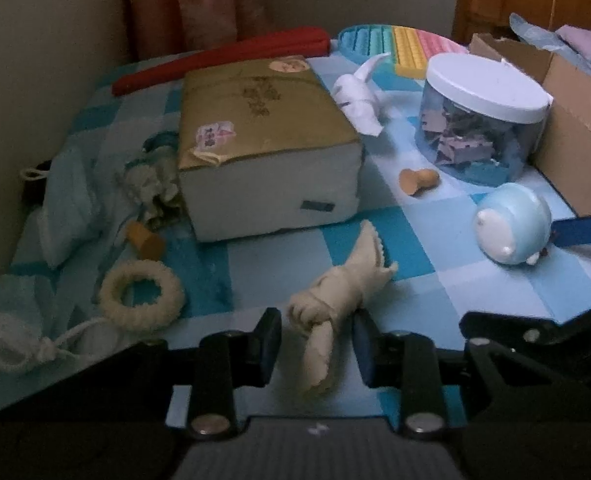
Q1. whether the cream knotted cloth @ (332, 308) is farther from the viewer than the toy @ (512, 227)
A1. No.

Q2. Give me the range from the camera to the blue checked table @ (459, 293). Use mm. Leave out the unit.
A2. 178

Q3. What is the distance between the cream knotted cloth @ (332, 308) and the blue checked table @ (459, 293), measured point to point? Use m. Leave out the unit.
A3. 0.082

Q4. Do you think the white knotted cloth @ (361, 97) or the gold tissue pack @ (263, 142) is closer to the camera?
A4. gold tissue pack

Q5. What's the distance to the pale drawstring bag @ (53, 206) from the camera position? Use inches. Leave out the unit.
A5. 7.7

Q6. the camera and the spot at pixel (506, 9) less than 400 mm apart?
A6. No.

